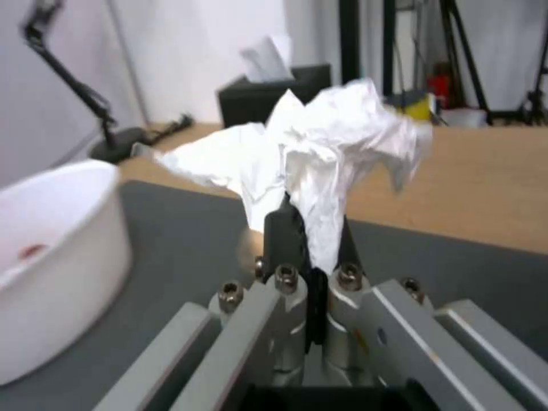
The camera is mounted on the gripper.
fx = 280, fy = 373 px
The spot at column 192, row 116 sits 32.1 inches from the camera.
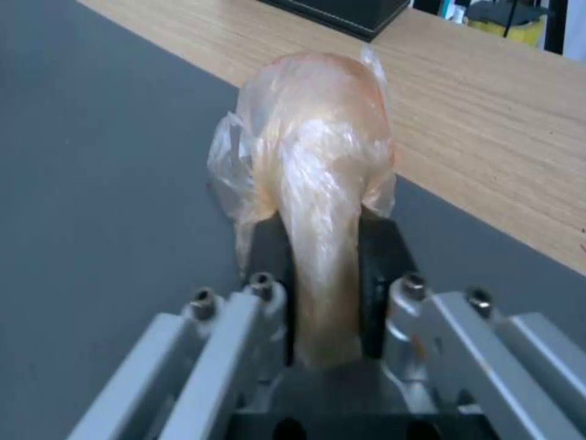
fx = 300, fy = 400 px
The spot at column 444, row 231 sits 5.7 inches from the camera.
